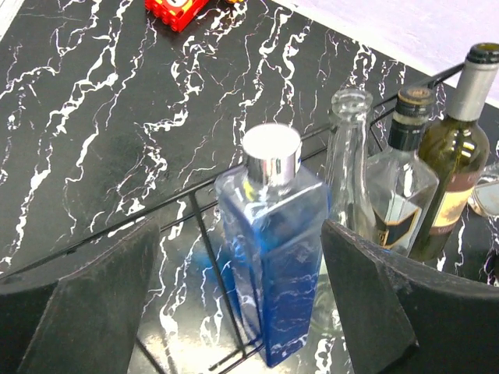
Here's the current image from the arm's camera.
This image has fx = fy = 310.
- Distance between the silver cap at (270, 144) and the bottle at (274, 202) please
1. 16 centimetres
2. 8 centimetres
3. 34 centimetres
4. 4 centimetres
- 4. 4 centimetres
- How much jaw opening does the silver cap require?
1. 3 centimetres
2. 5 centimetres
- 1. 3 centimetres
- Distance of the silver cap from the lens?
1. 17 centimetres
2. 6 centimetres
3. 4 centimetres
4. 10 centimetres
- 1. 17 centimetres
